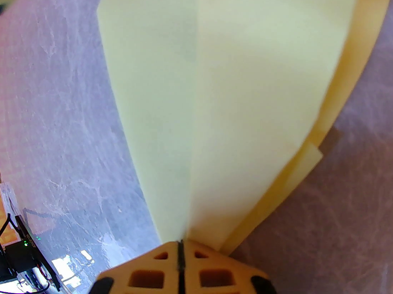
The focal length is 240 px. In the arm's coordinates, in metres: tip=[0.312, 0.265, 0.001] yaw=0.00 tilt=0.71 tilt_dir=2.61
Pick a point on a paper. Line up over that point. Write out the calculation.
Paper: pixel (231, 71)
Where the gripper would land: (183, 242)
Gap right in the image: about 0.019 m
Gap up in the image: about 0.067 m
Image right, in the arm's axes = (cos(yaw), sin(yaw)) = (cos(0.00), sin(0.00)) = (1.000, 0.000)
Image up, in the arm's axes = (-sin(yaw), cos(yaw)) = (0.000, 1.000)
Move = gap right * image right + gap up * image up = 0.019 * (1.000, 0.000) + 0.067 * (0.000, 1.000) = (0.019, 0.067) m
New position = tip + move = (0.312, 0.265) + (0.019, 0.067) = (0.331, 0.332) m
Length of the move = sqrt(0.019^2 + 0.067^2) = 0.070 m
Already lined up (within 0.02 m)? 0.070 >= 0.02, so no
